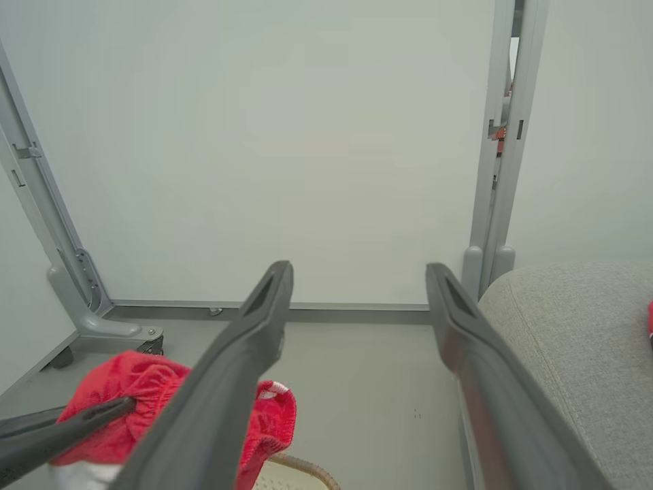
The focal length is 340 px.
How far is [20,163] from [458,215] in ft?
3.00

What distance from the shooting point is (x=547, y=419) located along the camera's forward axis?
2.23 inches

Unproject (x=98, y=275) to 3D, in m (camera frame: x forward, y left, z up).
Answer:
(0.908, 0.603, -0.081)

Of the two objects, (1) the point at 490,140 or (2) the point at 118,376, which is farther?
(1) the point at 490,140

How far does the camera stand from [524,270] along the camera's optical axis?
443 millimetres

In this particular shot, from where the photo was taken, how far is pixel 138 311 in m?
0.99

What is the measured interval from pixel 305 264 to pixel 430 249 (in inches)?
11.42

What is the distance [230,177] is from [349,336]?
0.47 meters

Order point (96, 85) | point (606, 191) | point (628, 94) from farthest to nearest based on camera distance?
point (96, 85)
point (606, 191)
point (628, 94)

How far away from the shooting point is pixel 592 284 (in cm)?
36.4

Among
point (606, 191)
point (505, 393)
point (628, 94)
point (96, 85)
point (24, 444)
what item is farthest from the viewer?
point (96, 85)

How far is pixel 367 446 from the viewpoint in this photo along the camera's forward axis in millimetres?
576

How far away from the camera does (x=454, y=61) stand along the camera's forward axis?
565mm

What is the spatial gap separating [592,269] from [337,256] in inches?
19.17

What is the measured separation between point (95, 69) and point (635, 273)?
955mm

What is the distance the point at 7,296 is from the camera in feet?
2.19

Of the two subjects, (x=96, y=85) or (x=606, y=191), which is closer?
(x=606, y=191)

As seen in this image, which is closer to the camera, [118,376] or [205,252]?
[118,376]

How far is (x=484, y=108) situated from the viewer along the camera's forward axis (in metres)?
0.59

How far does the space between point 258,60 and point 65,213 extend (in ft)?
1.97

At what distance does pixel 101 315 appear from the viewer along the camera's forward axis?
91.9 centimetres

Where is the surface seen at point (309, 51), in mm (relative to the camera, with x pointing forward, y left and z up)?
(595, 30, 346)

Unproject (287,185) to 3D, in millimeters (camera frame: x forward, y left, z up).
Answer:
(715, 82, 126)
